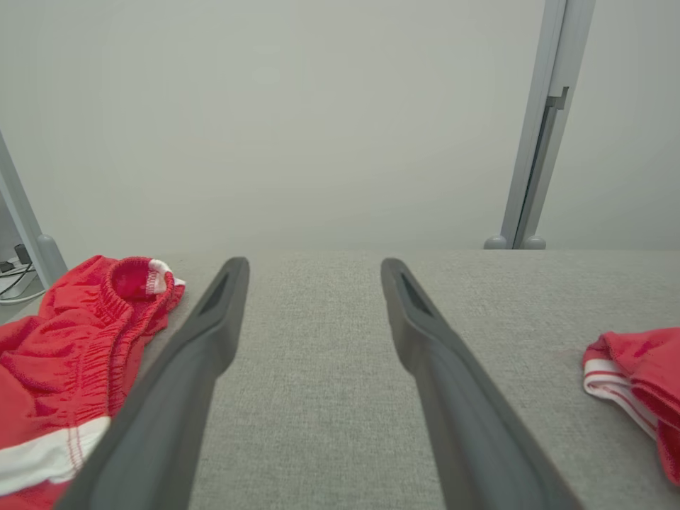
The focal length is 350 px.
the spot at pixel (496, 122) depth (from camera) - 57cm
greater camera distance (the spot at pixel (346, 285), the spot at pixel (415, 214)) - the spot at pixel (415, 214)
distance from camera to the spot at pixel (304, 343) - 25cm
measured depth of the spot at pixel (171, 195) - 67cm
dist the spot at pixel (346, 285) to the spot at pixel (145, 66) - 53cm
